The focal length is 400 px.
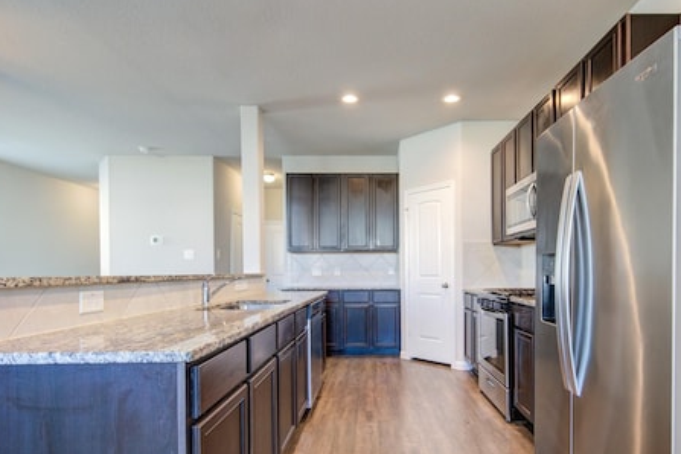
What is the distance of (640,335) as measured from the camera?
1100 millimetres

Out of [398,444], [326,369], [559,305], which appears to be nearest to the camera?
[559,305]

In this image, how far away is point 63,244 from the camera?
776 cm

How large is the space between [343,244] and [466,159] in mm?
1980

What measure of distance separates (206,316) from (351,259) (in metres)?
3.67

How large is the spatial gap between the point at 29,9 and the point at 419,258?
3887 millimetres

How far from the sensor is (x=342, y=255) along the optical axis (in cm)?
563

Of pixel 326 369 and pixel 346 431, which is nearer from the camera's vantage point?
pixel 346 431

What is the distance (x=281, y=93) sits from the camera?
3.79 meters

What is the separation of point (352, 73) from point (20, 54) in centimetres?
250

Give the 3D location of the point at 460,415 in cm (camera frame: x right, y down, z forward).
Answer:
(92, 143, 282)

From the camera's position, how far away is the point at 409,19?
8.47 ft

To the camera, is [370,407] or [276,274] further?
[276,274]

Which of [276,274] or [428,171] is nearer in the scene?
[428,171]

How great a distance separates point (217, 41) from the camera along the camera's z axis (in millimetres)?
2975

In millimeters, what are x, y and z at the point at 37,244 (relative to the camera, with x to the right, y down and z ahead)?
(-5085, 343, 7144)

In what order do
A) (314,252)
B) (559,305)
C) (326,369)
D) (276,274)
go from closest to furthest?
(559,305) → (326,369) → (314,252) → (276,274)

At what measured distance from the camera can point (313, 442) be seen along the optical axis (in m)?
2.45

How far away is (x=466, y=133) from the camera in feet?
14.4

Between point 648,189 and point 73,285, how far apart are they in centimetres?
202

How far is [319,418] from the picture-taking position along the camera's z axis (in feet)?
9.37

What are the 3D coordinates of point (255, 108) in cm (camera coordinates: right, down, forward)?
(-82, -115, 414)

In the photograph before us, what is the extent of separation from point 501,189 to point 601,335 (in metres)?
2.61
